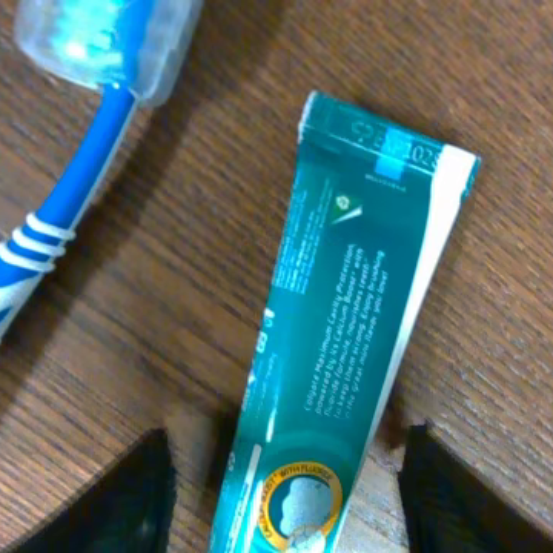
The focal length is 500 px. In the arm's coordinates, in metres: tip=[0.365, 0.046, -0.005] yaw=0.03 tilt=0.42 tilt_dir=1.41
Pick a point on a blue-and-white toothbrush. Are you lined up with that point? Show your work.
Blue-and-white toothbrush: pixel (111, 43)
Going straight down, the gripper lands at: (286, 453)
Error right in the picture ≈ -0.029 m
Error up in the picture ≈ 0.070 m
Picture right, in the arm's axes = (cos(yaw), sin(yaw)) = (cos(0.03), sin(0.03)) = (1.000, 0.030)
Picture up, in the arm's axes = (-sin(yaw), cos(yaw)) = (-0.030, 1.000)
Move = error right · picture right + error up · picture up = -0.029 · (1.000, 0.030) + 0.070 · (-0.030, 1.000) = (-0.031, 0.069) m
New position = tip + move = (0.365, 0.046) + (-0.031, 0.069) = (0.334, 0.115) m
Distance to move = √((-0.031)² + 0.069²) = 0.076 m
Lined up (within 0.02 m)? 0.076 ≥ 0.02, so no
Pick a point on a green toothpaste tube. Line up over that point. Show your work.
Green toothpaste tube: pixel (384, 182)
Going straight down, the gripper lands at: (286, 453)
Error right in the picture ≈ 0.017 m
Error up in the picture ≈ 0.052 m
Picture right, in the arm's axes = (cos(yaw), sin(yaw)) = (cos(0.03), sin(0.03)) = (1.000, 0.030)
Picture up, in the arm's axes = (-sin(yaw), cos(yaw)) = (-0.030, 1.000)
Move = error right · picture right + error up · picture up = 0.017 · (1.000, 0.030) + 0.052 · (-0.030, 1.000) = (0.015, 0.053) m
New position = tip + move = (0.365, 0.046) + (0.015, 0.053) = (0.380, 0.099) m
Distance to move = √(0.015² + 0.053²) = 0.055 m
Already lined up (within 0.02 m)? 0.055 ≥ 0.02, so no
